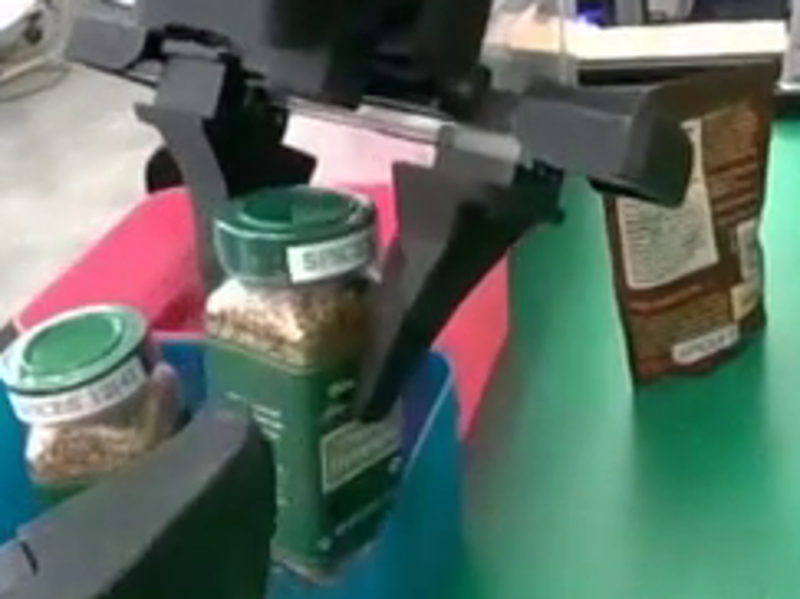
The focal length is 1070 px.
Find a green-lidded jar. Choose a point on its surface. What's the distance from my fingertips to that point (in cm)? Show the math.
Where the fingertips would meet: at (562, 458), depth ~ 11.0 cm
Green-lidded jar: at (297, 241), depth ~ 28.2 cm
Forward = object depth - fingertip depth = 28.2 - 11.0 = 17.2 cm
Right of the fingertips ~ -5.4 cm
Down from the fingertips ~ -2.7 cm
Distance = sqrt(forward**2 + right**2 + down**2) = sqrt(17.2**2 + (-5.4)**2 + (-2.7)**2) = 18.2 cm
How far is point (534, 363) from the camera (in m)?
0.469
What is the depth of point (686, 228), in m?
0.418
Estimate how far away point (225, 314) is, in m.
0.297
